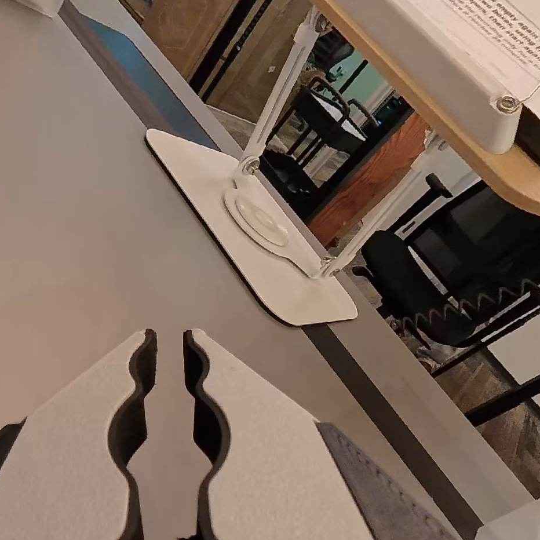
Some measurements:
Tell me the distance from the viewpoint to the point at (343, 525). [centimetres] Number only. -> 7.0
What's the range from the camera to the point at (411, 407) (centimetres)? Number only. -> 42.5
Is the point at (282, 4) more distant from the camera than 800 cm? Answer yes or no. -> No
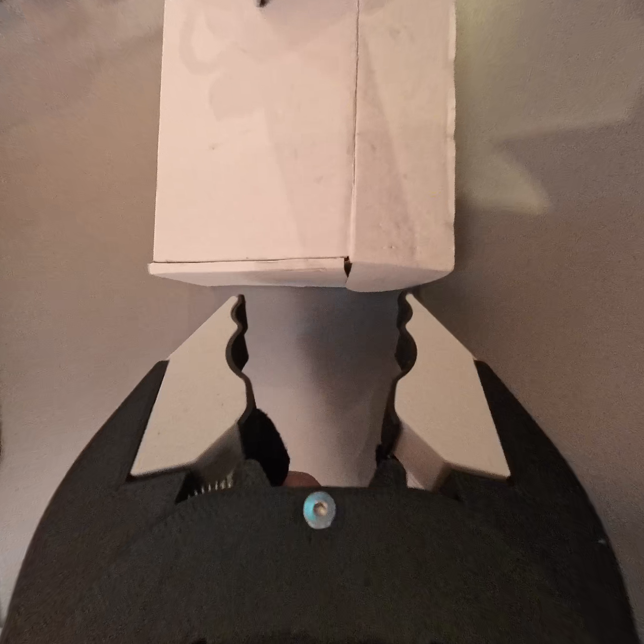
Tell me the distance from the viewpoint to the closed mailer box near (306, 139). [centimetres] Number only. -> 13.0
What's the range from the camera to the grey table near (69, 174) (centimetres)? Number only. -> 22.3
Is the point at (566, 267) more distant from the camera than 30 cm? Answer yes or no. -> No
